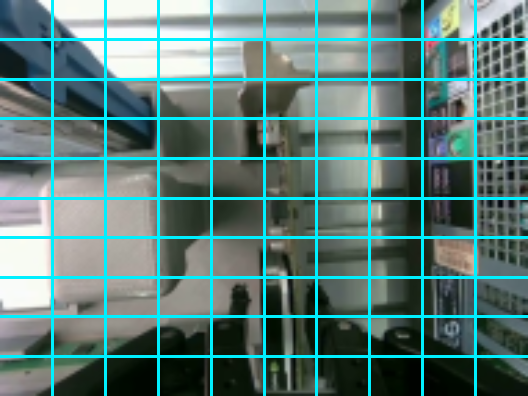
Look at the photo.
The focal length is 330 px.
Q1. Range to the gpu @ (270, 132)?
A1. I'd say 133 mm.

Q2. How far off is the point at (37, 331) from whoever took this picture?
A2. 204 mm.

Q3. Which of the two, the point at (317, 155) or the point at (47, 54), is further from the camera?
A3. the point at (317, 155)

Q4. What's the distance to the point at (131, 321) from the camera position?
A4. Somewhere near 209 mm.

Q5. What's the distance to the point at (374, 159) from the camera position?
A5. It's roughly 220 mm from the lens.

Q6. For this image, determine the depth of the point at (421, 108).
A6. Looks like 201 mm.

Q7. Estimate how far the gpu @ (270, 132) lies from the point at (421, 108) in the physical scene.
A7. It comes to 121 mm.

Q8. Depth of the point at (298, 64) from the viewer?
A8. 216 mm, roughly.

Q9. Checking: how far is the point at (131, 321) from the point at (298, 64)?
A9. Roughly 201 mm.

